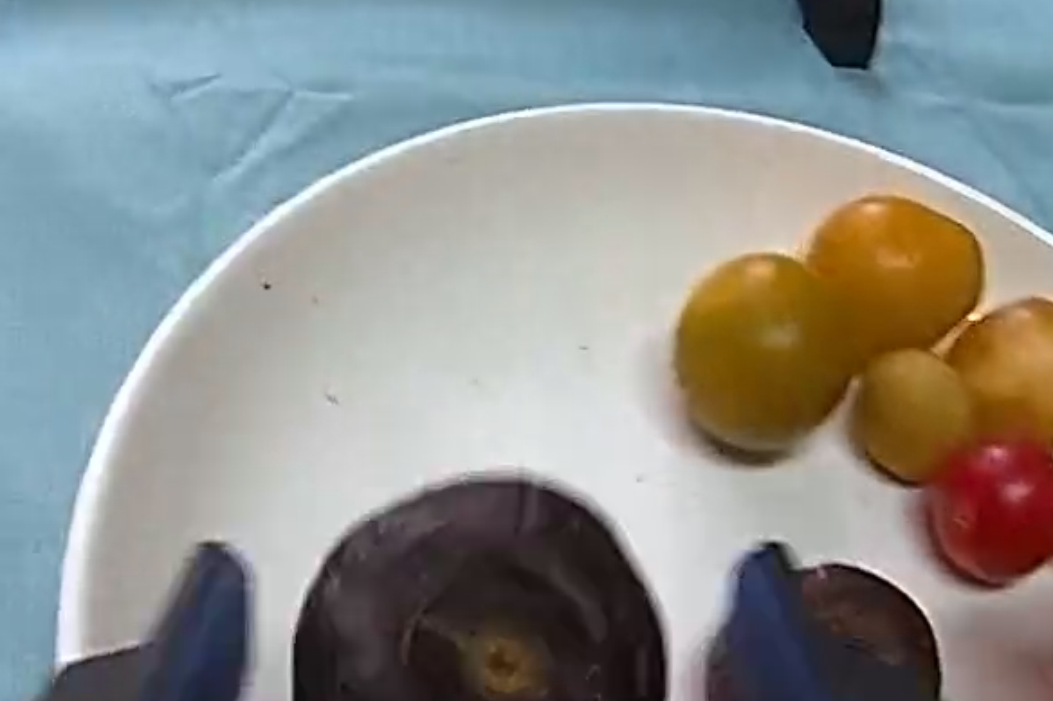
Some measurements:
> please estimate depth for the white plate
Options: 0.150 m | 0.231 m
0.231 m
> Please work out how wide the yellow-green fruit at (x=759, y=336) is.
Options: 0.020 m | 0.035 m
0.035 m
